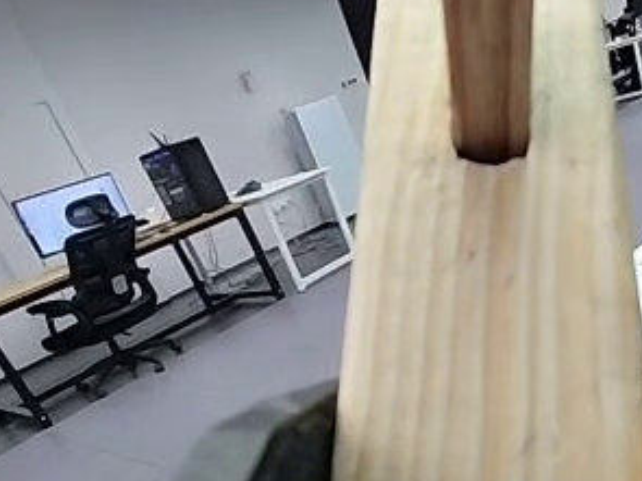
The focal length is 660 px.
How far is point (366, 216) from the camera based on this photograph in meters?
0.102

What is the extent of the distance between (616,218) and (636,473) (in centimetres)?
3.7

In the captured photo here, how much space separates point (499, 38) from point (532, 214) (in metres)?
0.023

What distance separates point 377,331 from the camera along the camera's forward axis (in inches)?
3.49

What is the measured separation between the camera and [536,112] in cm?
10.0

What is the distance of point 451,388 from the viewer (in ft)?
0.264

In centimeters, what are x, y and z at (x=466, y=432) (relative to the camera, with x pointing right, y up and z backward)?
(1.7, -2.3, -7.7)

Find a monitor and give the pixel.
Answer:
(66, 214)

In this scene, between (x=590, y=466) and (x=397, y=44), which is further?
(x=397, y=44)

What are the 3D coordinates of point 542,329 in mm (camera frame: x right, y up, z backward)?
(29, -11, -82)

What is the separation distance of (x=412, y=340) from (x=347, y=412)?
0.013m

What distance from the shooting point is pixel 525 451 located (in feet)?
0.240

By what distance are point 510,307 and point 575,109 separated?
3.4 centimetres

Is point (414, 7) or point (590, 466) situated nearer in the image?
point (590, 466)

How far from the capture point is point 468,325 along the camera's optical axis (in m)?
0.085

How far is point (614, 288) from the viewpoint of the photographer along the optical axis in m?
0.083

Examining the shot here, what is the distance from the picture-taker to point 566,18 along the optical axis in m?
0.108
